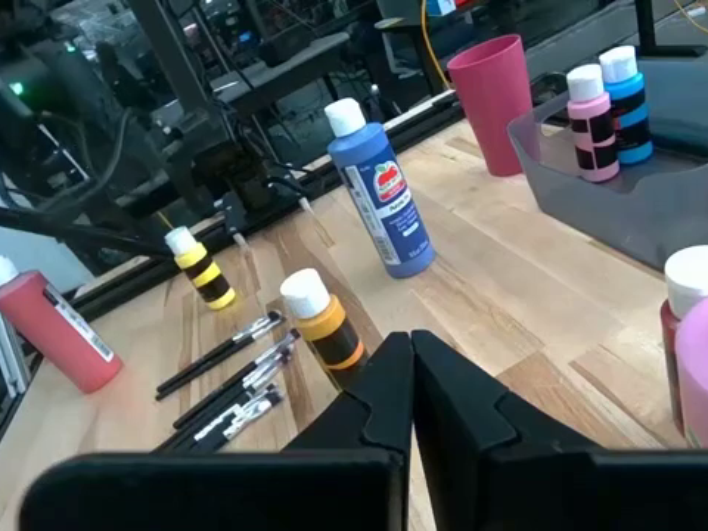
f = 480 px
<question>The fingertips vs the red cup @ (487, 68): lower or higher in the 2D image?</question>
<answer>In the 2D image, the fingertips appear lower than the red cup @ (487, 68).</answer>
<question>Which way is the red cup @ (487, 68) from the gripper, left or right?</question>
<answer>I'm going with right.</answer>
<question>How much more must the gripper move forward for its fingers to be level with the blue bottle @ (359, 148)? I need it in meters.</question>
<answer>0.298 m forward.</answer>
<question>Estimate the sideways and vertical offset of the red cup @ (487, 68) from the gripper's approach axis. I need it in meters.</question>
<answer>Move 0.100 m right and 0.074 m up.</answer>
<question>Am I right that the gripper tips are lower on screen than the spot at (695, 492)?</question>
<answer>Nope.</answer>
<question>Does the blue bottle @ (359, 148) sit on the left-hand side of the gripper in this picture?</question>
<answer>yep</answer>
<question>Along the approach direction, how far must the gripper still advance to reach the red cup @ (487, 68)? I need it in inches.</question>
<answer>15.9 in.</answer>
